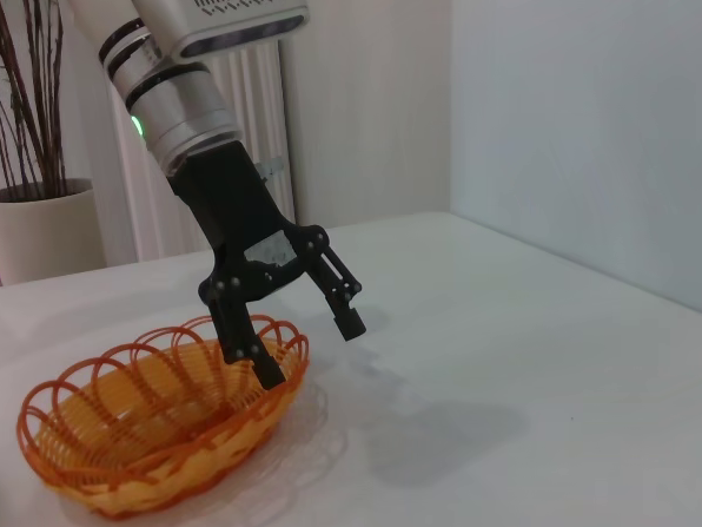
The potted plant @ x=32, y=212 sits 2107 millimetres from the camera.
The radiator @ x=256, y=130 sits 1812 millimetres from the camera.
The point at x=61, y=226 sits 2133 millimetres from the camera.
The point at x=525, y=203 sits 751 millimetres from the camera.
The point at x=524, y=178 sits 746 millimetres from the camera.
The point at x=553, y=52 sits 673 millimetres from the camera.
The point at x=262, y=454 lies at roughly 413 millimetres from the camera.
